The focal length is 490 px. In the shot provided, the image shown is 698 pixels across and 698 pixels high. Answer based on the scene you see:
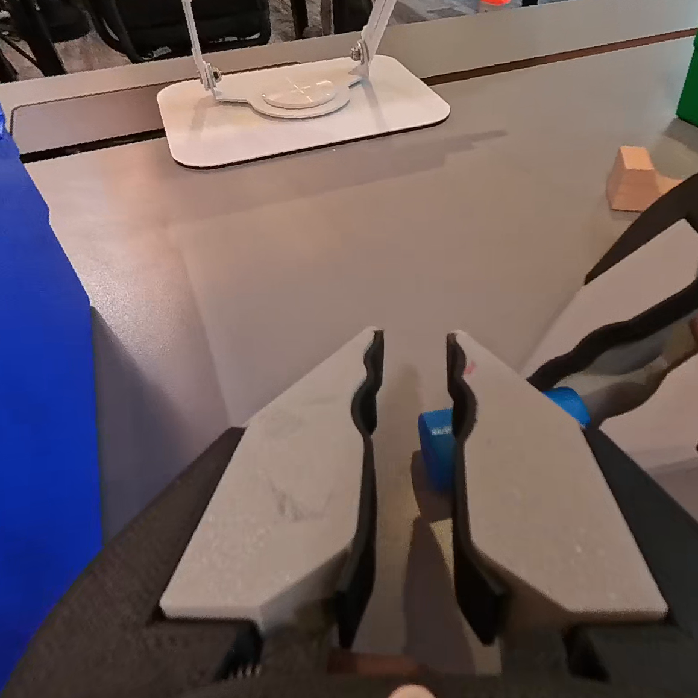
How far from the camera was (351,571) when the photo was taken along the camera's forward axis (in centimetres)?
6.9

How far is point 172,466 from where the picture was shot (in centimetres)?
20.9

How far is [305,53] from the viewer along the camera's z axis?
1.769 feet

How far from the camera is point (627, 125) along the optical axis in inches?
15.05

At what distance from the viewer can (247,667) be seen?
63mm

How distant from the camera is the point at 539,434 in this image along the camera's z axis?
0.088 meters

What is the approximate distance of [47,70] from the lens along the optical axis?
217.9cm

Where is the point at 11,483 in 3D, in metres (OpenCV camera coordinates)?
(-0.081, 0.034, 0.131)

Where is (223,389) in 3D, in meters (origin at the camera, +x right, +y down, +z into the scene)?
(-0.055, 0.020, 0.234)

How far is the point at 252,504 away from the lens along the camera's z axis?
0.080 m

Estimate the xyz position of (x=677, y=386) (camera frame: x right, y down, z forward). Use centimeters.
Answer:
(10.5, 1.2, 14.0)

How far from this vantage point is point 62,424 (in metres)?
0.183
